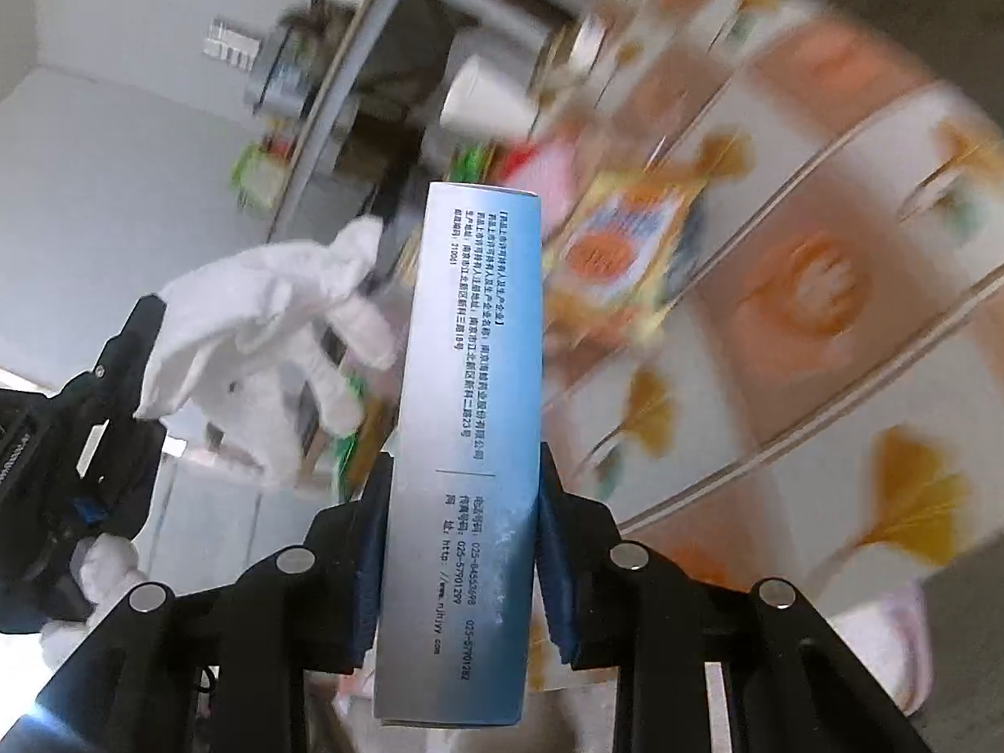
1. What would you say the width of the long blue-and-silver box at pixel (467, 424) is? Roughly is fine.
The width across the long blue-and-silver box at pixel (467, 424) works out to 30 millimeters.
